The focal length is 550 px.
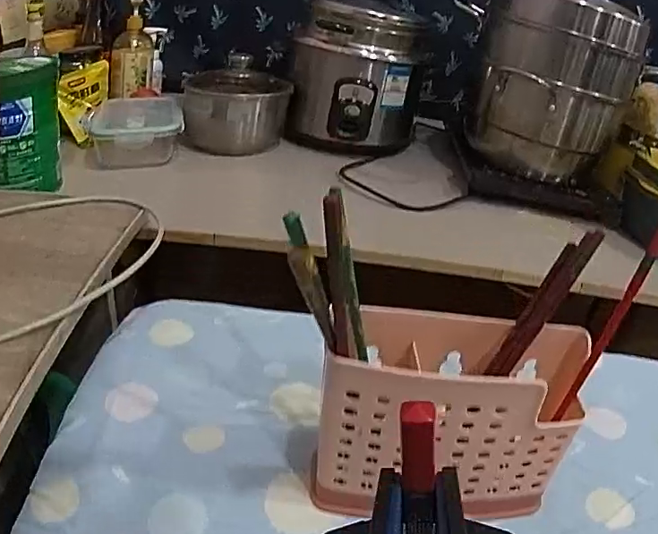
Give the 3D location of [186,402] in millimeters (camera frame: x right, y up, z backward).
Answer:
(-128, -115, -463)

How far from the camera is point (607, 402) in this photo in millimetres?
511

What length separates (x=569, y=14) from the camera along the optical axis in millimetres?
702

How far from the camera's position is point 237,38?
1.131 metres

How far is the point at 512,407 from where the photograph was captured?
0.322 m

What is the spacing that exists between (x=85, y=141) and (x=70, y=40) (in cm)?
24.0

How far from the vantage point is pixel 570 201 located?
33.25 inches

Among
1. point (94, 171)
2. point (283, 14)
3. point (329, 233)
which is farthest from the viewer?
point (283, 14)

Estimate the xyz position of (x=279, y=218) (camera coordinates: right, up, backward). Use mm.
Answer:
(-64, 63, -710)

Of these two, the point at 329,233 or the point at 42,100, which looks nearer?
the point at 329,233

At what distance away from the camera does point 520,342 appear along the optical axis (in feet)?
1.152

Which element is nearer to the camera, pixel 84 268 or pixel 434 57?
pixel 84 268

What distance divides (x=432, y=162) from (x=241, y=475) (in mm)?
732

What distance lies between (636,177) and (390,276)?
45.7 cm

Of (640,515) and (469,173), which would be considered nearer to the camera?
(640,515)

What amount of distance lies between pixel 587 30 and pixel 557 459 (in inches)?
25.24

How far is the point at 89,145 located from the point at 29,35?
0.747 feet

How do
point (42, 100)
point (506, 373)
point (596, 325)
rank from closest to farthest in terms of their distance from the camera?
point (506, 373)
point (42, 100)
point (596, 325)

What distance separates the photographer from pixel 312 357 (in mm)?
538

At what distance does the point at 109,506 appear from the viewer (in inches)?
14.24

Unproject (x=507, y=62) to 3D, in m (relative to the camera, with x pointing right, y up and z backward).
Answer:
(0.264, 0.327, -0.787)

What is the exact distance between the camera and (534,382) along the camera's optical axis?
31.3 centimetres

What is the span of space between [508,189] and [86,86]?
2.445 ft
